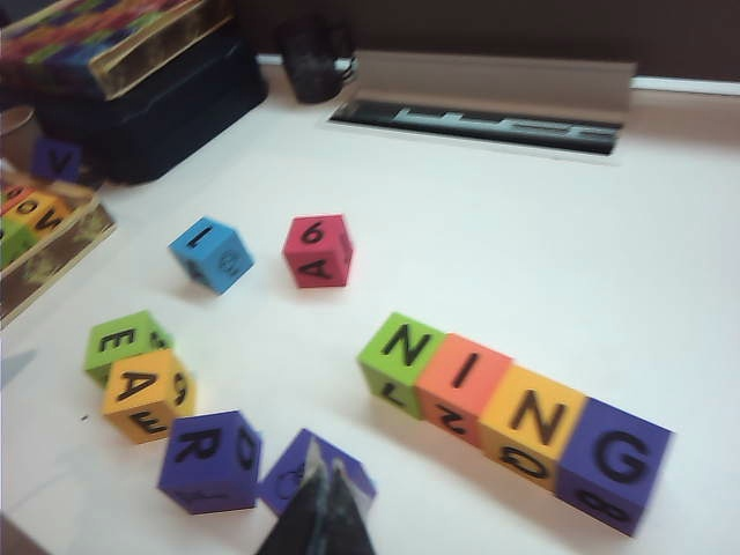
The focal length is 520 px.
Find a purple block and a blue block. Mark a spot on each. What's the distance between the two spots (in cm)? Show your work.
Purple block: pixel (609, 463), depth ≈ 30.4 cm
Blue block: pixel (212, 253), depth ≈ 51.4 cm
Offset in the image plane ≈ 32.2 cm
Depth offset = 51.4 - 30.4 = 21.0 cm
Total distance = √(offset in the image plane² + depth offset²) = √(32.2² + 21.0²) = 38.4 cm
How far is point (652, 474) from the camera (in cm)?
29.6
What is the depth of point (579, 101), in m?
0.634
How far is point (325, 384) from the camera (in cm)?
44.1
